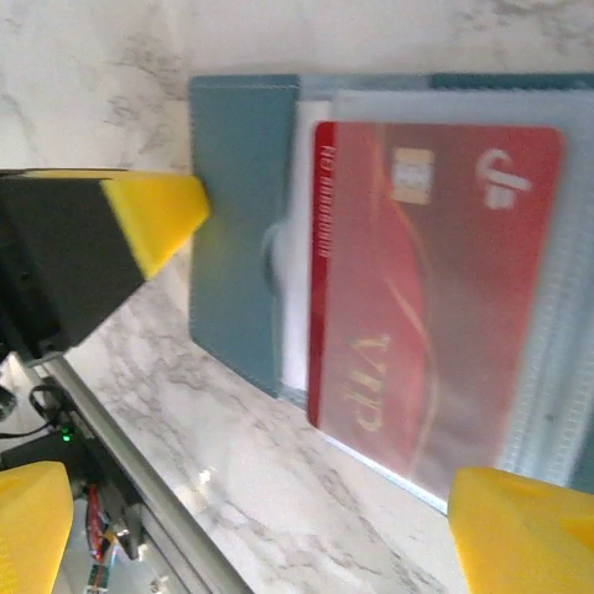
Q1. Tell me whether the jaws would still fall short of the teal wallet at pixel column 239, row 235 once pushed 20 centimetres along their axis.
Options: No | Yes
A1. No

Q2. How far should the end effector advance along its axis to be level with the red card at pixel column 437, row 285?
Options: 2.5 centimetres | 1.2 centimetres
A2. 2.5 centimetres

Q3. Seen from my wrist camera, is the red card at pixel column 437, row 285 above or below my line, and how far?
Options: 3.2 centimetres up | 3.2 centimetres down
A3. 3.2 centimetres up

Q4. In this wrist-cam shot, is the red card at pixel column 437, row 285 on the left or the right side of the fingers?
Options: right | left
A4. right

Q5. does the gripper's pointing line pass within 1 centimetre of the teal wallet at pixel column 239, row 235
Options: No | Yes
A5. No

